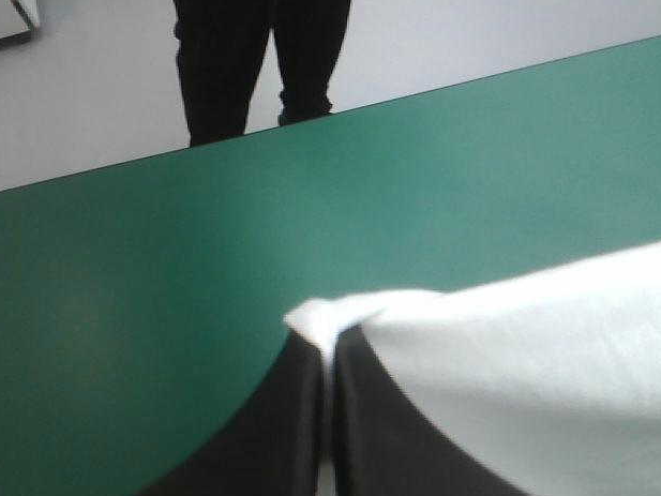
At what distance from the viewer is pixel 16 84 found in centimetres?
158.8

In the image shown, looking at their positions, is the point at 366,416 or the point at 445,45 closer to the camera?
the point at 366,416

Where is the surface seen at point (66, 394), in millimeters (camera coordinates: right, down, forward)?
(-227, 126, 467)

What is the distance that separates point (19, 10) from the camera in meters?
1.525

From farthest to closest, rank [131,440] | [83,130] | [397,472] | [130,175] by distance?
[83,130]
[130,175]
[131,440]
[397,472]

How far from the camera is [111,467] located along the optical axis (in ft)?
1.433

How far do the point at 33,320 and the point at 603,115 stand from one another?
2.007 ft

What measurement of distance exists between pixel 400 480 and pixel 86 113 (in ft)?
5.522

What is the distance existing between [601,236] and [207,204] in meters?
0.387

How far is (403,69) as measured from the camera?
5.252 feet

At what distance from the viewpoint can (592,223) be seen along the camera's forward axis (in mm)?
511

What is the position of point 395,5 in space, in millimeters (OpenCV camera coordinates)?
(217, -806, 1733)

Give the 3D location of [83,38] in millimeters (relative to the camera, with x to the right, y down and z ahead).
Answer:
(-790, -672, 1667)

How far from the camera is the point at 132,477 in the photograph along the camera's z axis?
1.418 feet

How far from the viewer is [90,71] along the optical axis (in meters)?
1.599

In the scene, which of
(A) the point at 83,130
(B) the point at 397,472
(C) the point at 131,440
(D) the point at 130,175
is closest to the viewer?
(B) the point at 397,472

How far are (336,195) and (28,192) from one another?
0.334 meters

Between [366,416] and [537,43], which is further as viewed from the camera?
[537,43]

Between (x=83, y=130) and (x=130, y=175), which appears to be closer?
(x=130, y=175)

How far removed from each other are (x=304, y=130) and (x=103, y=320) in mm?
285

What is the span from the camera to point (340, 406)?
0.092 metres

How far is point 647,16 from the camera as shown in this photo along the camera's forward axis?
1.646 m

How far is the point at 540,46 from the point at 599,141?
1223 millimetres
